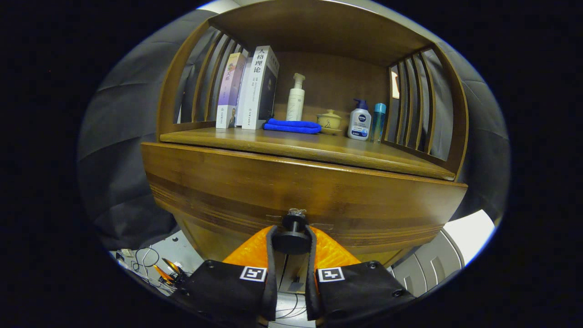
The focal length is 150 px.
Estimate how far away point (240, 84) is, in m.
0.312
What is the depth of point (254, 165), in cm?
13.4
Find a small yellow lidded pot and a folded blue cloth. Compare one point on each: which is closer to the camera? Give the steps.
Small yellow lidded pot: pixel (329, 120), depth ≈ 38.8 cm
Folded blue cloth: pixel (291, 126), depth ≈ 34.3 cm
Depths: 34.3 < 38.8
Closer to the camera: folded blue cloth
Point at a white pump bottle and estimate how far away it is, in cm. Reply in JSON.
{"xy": [296, 99], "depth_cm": 38.3}
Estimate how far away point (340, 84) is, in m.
0.417
